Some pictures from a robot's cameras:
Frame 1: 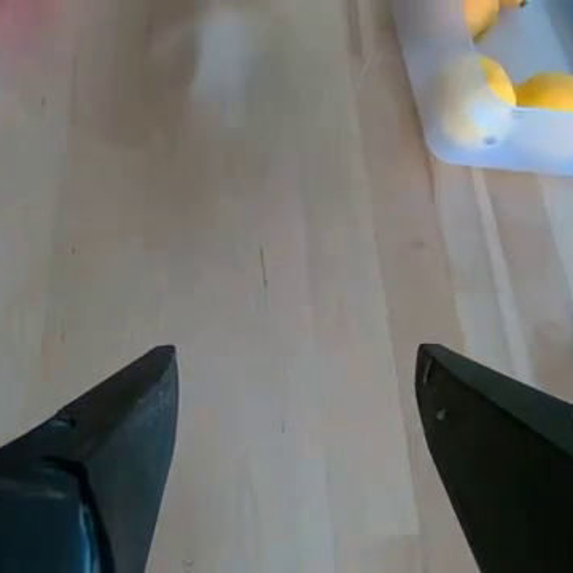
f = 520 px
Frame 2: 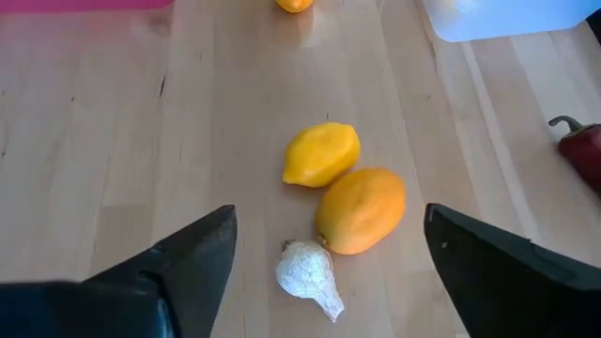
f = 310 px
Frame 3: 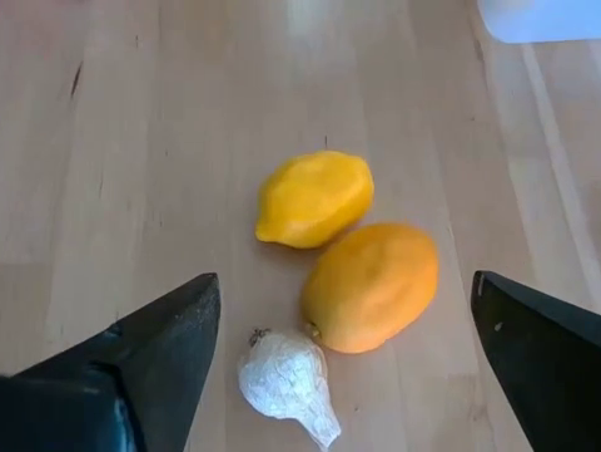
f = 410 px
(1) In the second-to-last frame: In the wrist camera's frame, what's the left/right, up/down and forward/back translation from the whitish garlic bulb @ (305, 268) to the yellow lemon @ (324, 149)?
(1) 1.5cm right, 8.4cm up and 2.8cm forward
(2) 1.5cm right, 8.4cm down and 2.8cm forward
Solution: (1) 1.5cm right, 8.4cm up and 2.8cm forward
